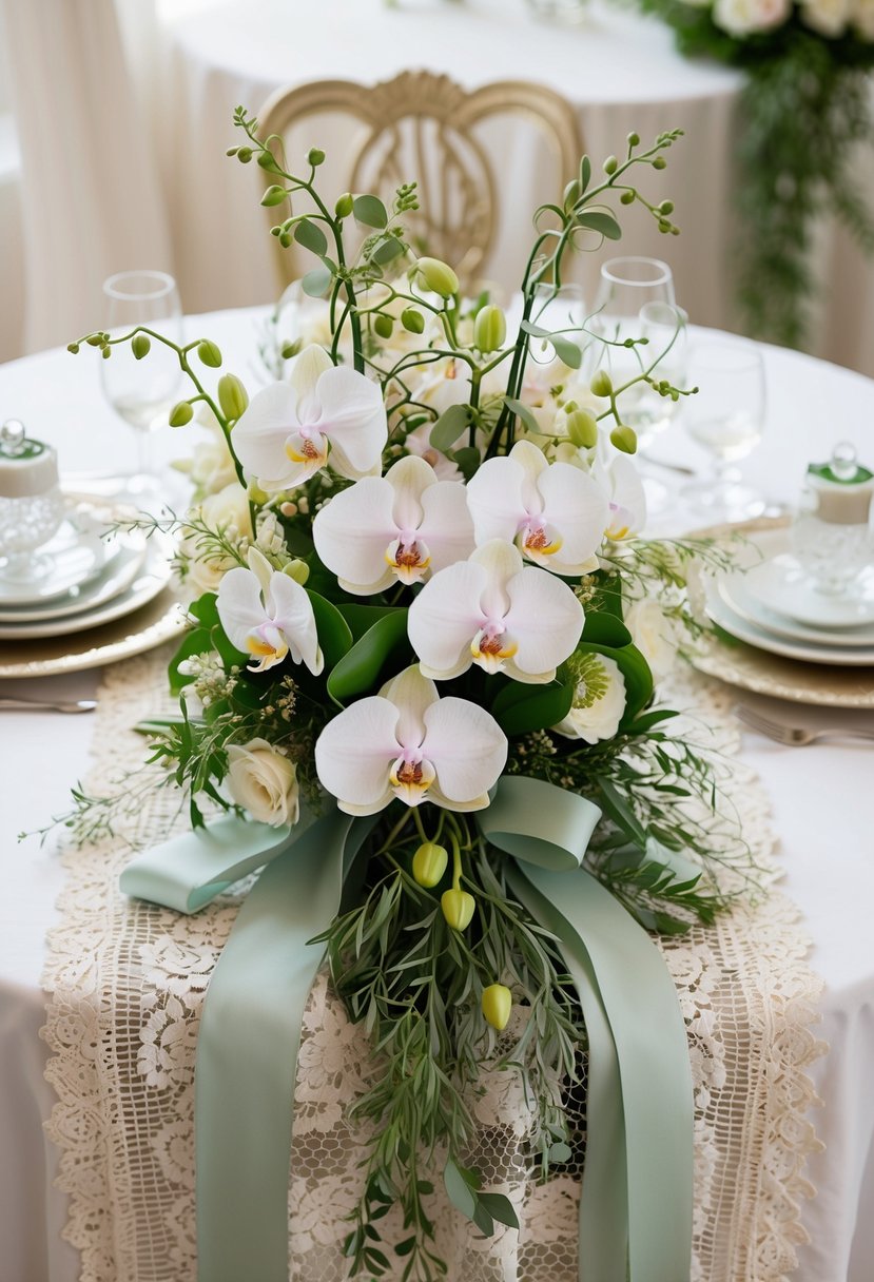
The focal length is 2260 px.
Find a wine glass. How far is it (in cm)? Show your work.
Pixel: (149, 372)
Opposite edges: (141, 272), (143, 490)
Span in the image = √((143 - 141)² + (490 - 272)²) = 218 px
Actual span ≈ 18.8 cm
Distance from the camera = focal length · actual span / span in the image = 2260 · 18.8 / 218 = 194.9 cm
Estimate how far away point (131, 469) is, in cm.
203.9
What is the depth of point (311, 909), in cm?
142.0
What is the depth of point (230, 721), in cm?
141.7
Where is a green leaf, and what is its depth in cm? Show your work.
Pixel: (369, 658)
Opposite edges: (333, 699), (405, 610)
Span in the image = √((405 - 333)² + (699 - 610)²) = 114 px
Actual span ≈ 6.9 cm
Distance from the camera = focal length · actual span / span in the image = 2260 · 6.9 / 114 = 136.8 cm
